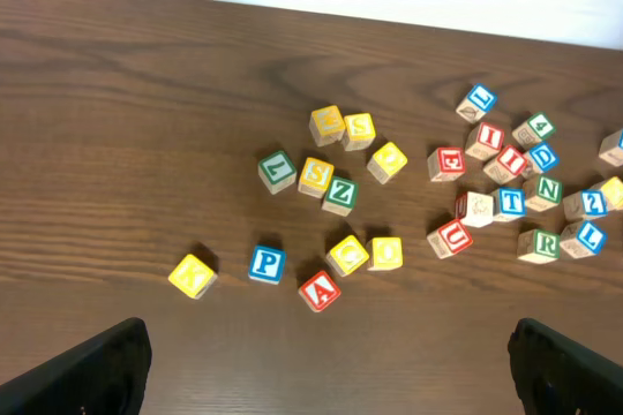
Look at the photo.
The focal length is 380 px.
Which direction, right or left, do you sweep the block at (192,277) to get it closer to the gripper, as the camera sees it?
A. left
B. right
B
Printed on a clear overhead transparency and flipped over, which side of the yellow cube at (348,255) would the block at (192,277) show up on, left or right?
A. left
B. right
B
